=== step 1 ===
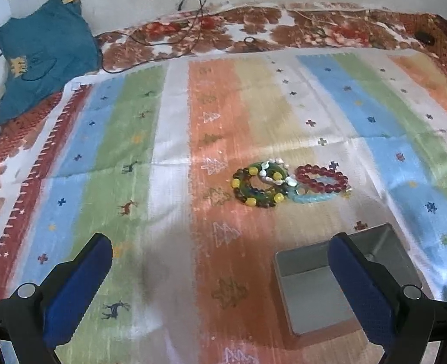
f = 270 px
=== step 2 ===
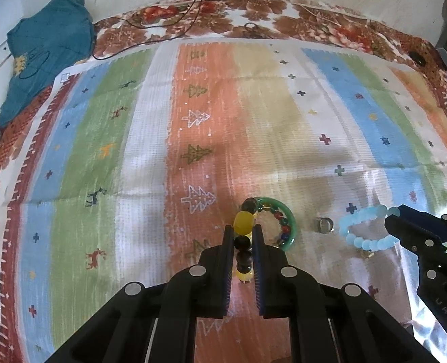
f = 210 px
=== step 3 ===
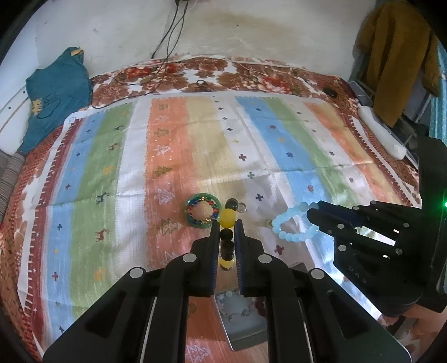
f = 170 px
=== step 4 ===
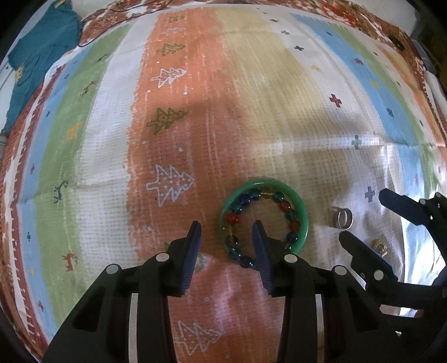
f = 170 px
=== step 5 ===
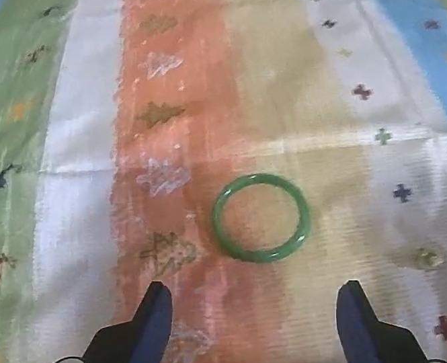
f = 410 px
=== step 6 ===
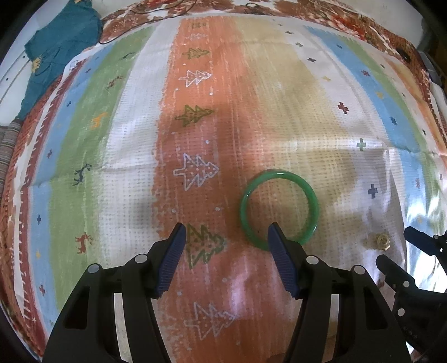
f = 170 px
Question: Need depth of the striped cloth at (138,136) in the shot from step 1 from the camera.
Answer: 492 mm

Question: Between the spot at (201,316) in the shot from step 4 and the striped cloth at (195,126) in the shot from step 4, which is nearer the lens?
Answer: the spot at (201,316) in the shot from step 4

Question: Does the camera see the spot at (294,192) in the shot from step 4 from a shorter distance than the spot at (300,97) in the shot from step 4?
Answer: yes

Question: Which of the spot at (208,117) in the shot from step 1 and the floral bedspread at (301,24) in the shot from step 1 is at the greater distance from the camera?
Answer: the floral bedspread at (301,24) in the shot from step 1

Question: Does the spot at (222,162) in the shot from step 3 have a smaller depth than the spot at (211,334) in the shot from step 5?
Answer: no

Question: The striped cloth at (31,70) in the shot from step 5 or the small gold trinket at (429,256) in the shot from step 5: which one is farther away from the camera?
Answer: the striped cloth

